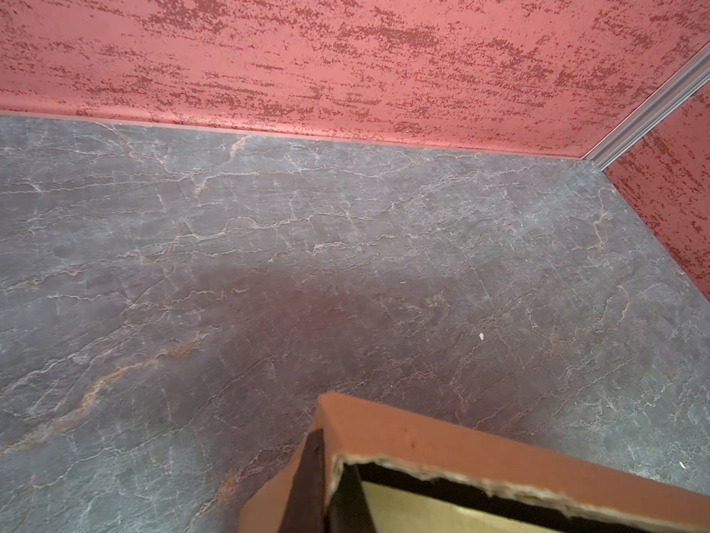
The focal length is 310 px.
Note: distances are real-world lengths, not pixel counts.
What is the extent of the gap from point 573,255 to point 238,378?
48.2cm

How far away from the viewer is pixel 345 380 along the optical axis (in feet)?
0.897

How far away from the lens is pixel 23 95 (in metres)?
0.302

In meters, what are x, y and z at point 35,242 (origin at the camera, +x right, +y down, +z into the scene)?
(-0.267, -0.018, 0.237)

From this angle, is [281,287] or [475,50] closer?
[281,287]

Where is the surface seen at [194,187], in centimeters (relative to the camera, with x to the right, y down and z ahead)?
(-17.1, -7.8, 31.9)

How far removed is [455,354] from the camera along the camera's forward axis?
32.7 centimetres

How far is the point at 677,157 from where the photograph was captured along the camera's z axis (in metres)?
0.614

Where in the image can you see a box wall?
[438, 446]

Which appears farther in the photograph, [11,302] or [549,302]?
[549,302]

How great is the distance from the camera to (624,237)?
0.555 m

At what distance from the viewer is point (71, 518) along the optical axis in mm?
171

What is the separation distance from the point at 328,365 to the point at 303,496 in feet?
0.688

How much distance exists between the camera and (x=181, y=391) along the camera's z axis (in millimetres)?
224

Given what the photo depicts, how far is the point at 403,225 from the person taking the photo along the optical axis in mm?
396

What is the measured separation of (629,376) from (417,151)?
14.64 inches

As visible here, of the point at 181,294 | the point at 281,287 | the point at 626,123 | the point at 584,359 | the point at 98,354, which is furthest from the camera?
the point at 626,123

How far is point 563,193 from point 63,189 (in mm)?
690
